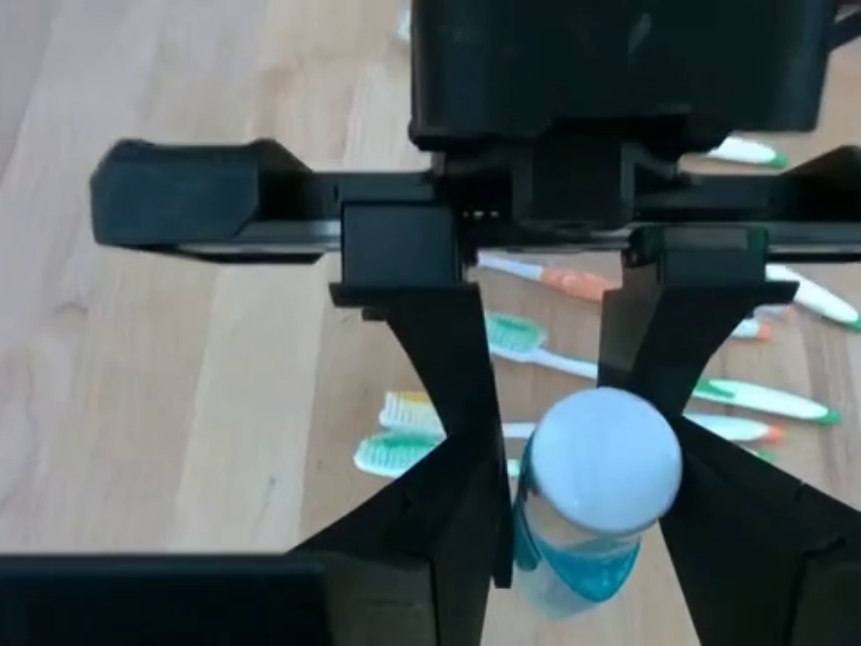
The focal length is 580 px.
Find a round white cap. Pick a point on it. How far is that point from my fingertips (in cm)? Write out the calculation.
Where the fingertips would meet: at (571, 430), depth ≈ 11.0 cm
Round white cap: at (607, 447), depth ≈ 8.7 cm
Ahead = object depth - fingertip depth = 8.7 - 11.0 = -2.3 cm
Right of the fingertips ≈ 0.3 cm
Down from the fingertips ≈ -0.1 cm
Total distance = √(ahead² + right² + down²) = √((-2.3)² + 0.3² + (-0.1)²) = 2.3 cm
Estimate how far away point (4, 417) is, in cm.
21.8
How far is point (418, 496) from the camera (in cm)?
7.1
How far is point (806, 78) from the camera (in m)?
0.065
